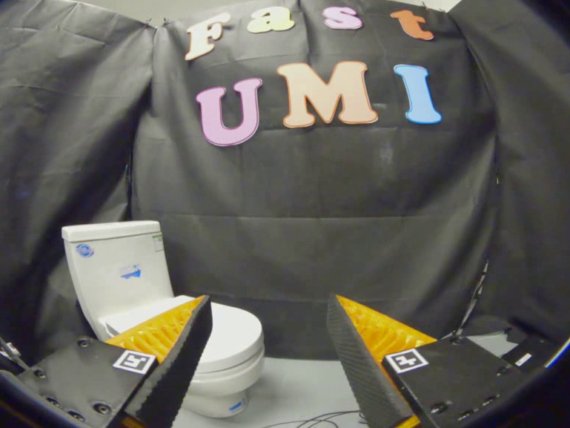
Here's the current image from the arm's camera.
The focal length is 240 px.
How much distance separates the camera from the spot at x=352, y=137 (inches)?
30.7 inches
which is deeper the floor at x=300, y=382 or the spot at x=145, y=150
the spot at x=145, y=150
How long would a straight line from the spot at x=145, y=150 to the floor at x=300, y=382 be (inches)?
49.3 inches
